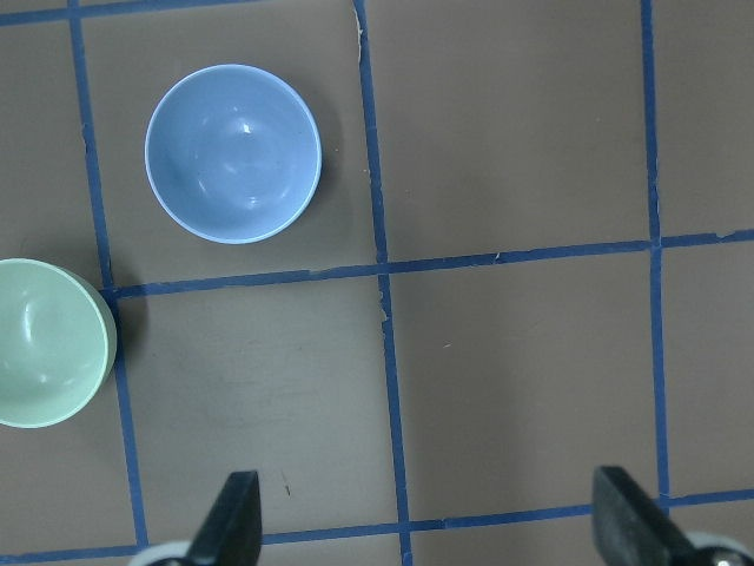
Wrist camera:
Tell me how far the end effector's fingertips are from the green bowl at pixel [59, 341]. 43.2 centimeters
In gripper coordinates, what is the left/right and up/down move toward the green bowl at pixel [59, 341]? 29.5 centimeters to the left / 2.7 centimeters down
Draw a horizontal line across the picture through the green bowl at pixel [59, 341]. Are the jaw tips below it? yes
